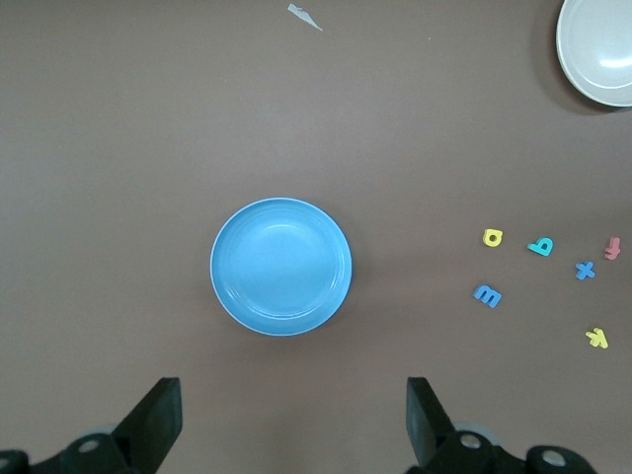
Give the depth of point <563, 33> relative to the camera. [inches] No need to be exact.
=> The estimated depth of point <563, 33> from the camera is 20 inches.
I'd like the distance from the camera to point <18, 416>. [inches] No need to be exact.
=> Along the camera's viewing axis, point <18, 416> is 23 inches out.
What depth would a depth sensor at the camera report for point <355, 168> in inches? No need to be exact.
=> The camera's distance to point <355, 168> comes out to 21 inches.
